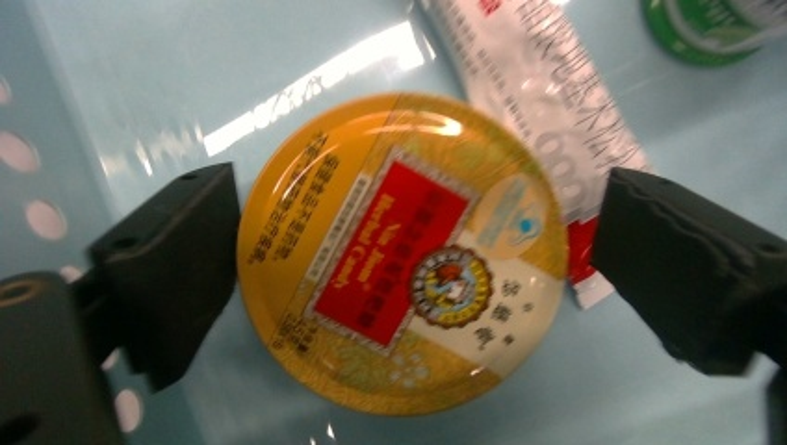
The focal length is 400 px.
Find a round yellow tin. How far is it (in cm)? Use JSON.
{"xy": [403, 254], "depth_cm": 7.6}
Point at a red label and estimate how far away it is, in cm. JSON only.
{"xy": [416, 208], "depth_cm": 7.6}
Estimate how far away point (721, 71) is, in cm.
10.8
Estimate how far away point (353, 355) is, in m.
0.077
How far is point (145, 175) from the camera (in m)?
0.103
